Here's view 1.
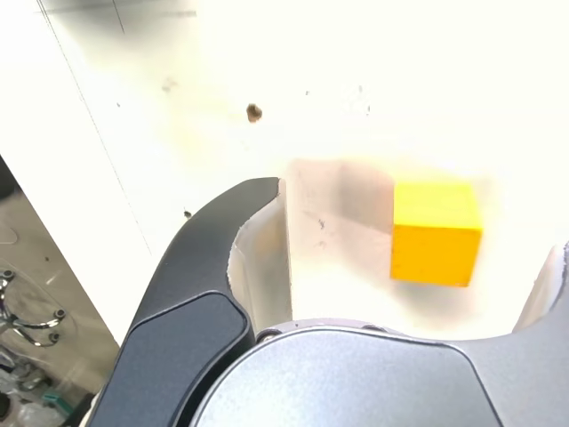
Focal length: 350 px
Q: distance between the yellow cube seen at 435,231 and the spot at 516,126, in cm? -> 6.5
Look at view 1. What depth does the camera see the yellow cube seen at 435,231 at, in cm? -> 16.8
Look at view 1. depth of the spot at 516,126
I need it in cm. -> 16.8
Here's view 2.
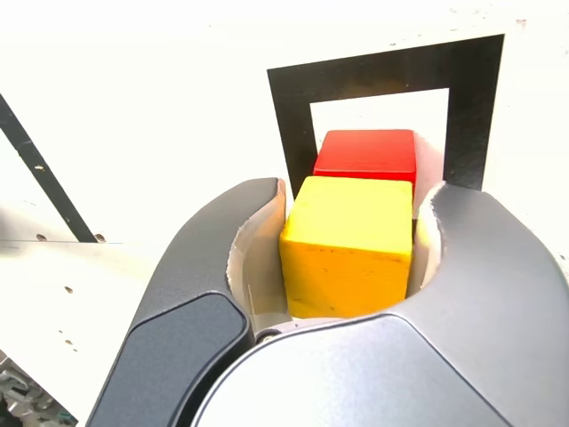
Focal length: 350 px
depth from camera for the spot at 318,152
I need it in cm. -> 18.1
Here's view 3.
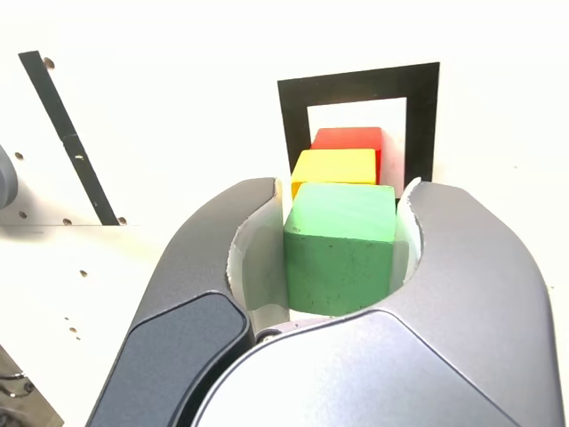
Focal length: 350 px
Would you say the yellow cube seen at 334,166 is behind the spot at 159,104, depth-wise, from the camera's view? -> no
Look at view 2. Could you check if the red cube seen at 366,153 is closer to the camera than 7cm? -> no
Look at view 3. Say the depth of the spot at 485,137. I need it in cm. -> 21.4
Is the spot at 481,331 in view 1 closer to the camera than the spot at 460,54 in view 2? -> no
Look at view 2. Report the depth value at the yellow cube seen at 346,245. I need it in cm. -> 9.9
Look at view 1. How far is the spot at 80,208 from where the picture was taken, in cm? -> 29.1
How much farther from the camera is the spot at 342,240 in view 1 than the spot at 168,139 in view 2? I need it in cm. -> 3.7
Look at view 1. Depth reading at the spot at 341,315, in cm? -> 28.0
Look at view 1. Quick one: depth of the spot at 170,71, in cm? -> 19.9
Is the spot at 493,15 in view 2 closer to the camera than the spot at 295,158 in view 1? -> yes
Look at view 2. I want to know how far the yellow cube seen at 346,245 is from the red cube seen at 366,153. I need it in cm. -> 6.2
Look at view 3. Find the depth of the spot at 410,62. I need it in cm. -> 20.1
